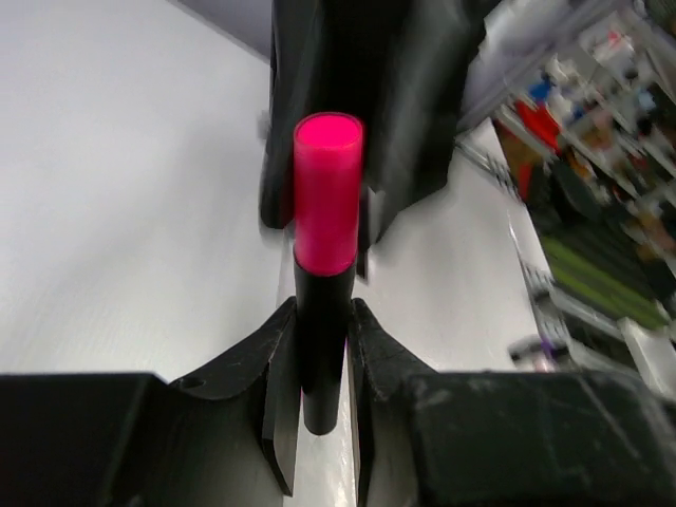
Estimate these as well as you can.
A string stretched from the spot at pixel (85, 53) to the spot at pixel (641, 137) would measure 325 cm.
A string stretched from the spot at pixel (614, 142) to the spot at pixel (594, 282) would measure 95 cm.
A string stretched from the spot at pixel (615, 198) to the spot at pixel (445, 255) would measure 307 cm.
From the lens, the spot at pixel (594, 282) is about 269 cm away.
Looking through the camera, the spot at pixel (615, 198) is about 305 cm away.
